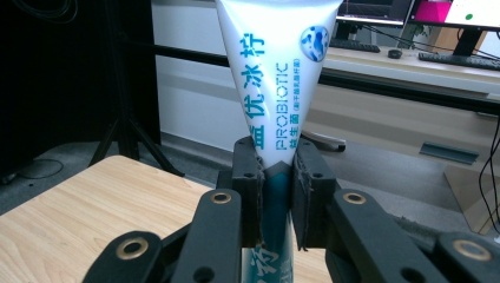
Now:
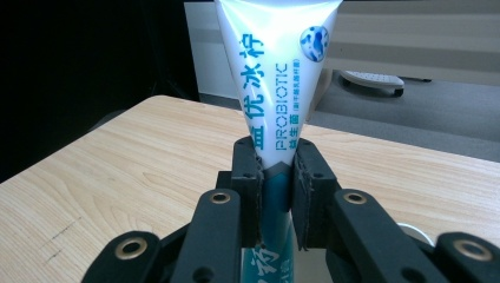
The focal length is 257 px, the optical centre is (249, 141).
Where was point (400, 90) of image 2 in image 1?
[342, 146]
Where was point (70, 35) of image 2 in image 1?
[33, 69]
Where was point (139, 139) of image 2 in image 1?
[94, 202]
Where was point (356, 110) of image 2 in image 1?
hidden
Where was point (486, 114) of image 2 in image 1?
[408, 175]
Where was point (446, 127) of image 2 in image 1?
[377, 184]
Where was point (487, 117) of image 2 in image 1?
[409, 177]
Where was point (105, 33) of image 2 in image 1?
[71, 70]
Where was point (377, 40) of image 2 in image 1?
[321, 107]
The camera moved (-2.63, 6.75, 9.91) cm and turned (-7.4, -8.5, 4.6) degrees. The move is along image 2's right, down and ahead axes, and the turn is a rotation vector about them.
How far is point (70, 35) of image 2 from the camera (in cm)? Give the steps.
In image 1: (33, 69)
Lens distortion: small
With the camera's turn undone = (33, 69) rotated by (7.4, 8.5, -4.6) degrees = (79, 57)
Parallax in y = 57 - 35 = 22 px
Pixels from centre = 57 - 141 = -84 px
Depth = (focal length * move down - pixels from centre * move ahead) / parallax = (257 * 6.75 - (-84) * 9.91) / 22 = (1734.75 - (-832.44)) / 22 = 2567.19 / 22 = 116.7 cm
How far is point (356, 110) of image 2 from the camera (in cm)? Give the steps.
In image 1: hidden, so can't triangulate
Estimated depth ~ 156.5 cm
